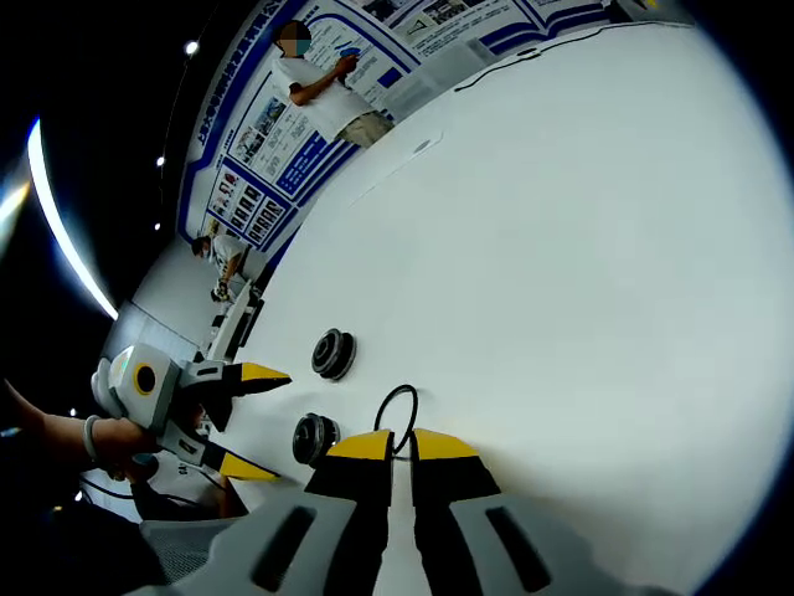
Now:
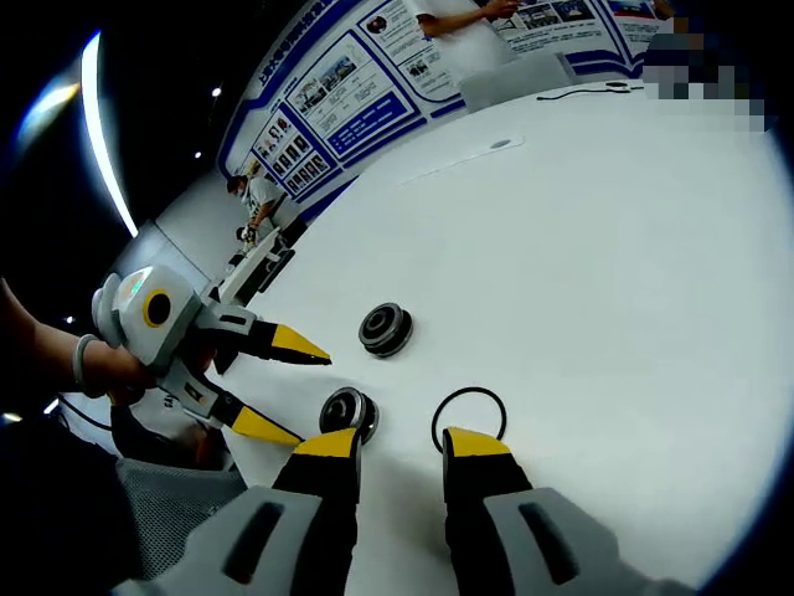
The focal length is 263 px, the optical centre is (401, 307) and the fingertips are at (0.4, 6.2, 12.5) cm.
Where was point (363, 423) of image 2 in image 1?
[324, 443]
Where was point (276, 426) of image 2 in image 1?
[252, 465]
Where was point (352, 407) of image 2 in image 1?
[313, 430]
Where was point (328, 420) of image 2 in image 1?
[297, 446]
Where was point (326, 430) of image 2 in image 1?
[299, 455]
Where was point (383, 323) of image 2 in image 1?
[327, 349]
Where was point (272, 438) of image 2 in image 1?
[257, 477]
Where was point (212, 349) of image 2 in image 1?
[198, 405]
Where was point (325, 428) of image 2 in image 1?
[297, 455]
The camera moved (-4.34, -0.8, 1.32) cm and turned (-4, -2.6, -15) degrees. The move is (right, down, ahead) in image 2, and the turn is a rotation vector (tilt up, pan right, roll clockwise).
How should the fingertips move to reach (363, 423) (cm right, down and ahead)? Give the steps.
In image 1: (324, 443)
Lens distortion: too large to triangulate
Depth by eye ≈ 15.3 cm
Right of the camera ≈ -2.4 cm
Down from the camera ≈ 7.3 cm
Offset = (right, down, depth) − fingertips = (-2.4, 7.3, 15.3) − (0.4, 6.2, 12.5) = (-2.8, 1.1, 2.8) cm
Between the fingers? no
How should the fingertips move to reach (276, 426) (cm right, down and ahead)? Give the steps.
In image 1: (252, 465)
Lens distortion: too large to triangulate
Depth by eye ≈ 14.4 cm
Right of the camera ≈ -8.1 cm
Down from the camera ≈ 7.7 cm
Offset = (right, down, depth) − fingertips = (-8.1, 7.7, 14.4) − (0.4, 6.2, 12.5) = (-8.5, 1.5, 1.9) cm
Between the fingers? no
